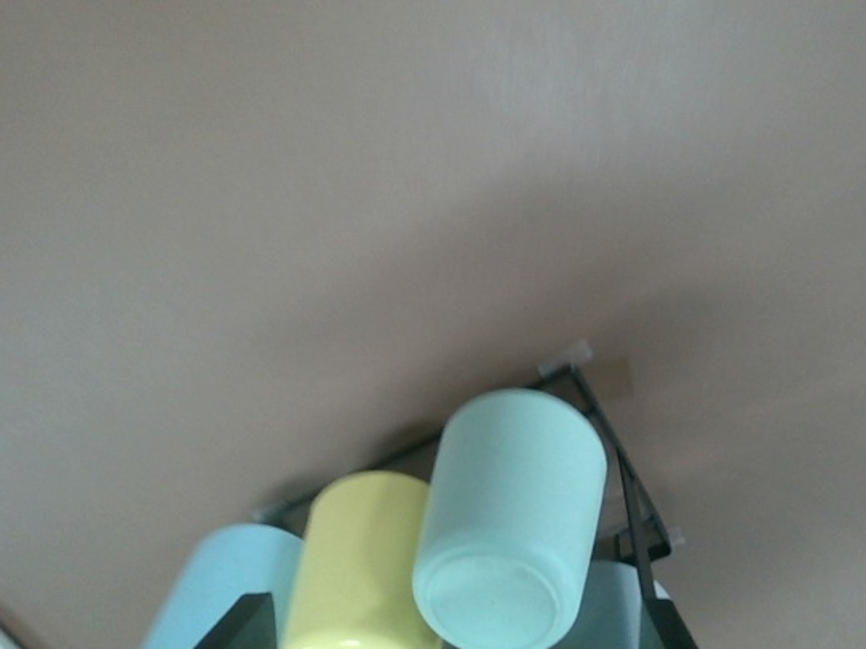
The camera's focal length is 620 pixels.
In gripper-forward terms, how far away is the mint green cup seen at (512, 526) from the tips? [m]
It's 0.042 m.
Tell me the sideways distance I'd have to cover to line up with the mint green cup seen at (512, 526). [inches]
0.5 in to the right to line up with the mint green cup seen at (512, 526).
